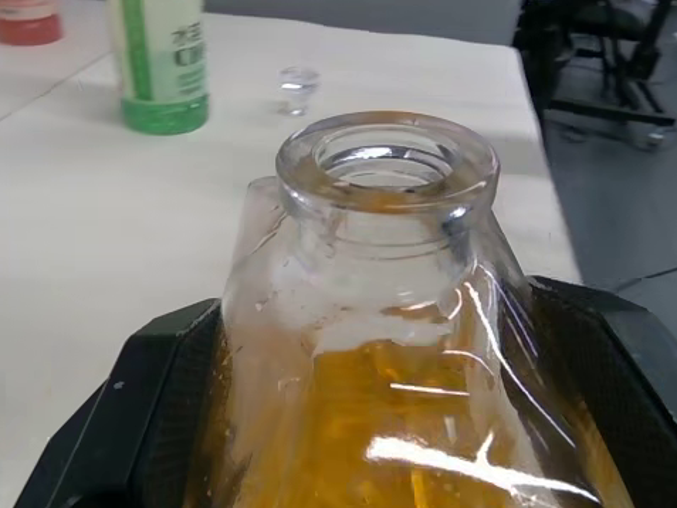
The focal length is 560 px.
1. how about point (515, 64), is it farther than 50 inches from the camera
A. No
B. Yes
A.
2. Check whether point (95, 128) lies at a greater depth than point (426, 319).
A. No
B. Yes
B.
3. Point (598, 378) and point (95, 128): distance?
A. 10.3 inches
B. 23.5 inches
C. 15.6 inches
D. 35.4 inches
C.
